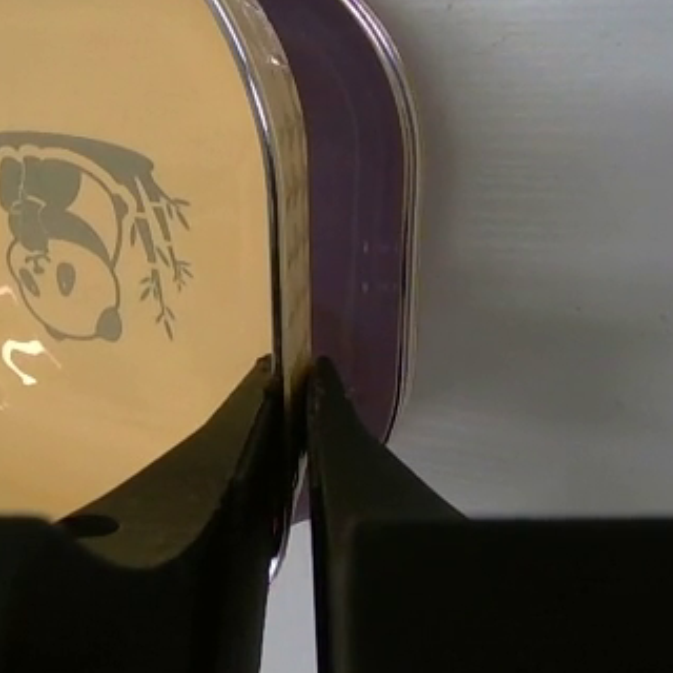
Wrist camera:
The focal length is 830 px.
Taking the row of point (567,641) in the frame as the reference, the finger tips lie above it.
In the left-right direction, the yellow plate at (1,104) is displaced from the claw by 63 mm left.
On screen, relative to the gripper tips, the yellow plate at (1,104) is higher.
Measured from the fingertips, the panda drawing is 62 mm away.
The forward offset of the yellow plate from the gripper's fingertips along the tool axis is 56 mm.
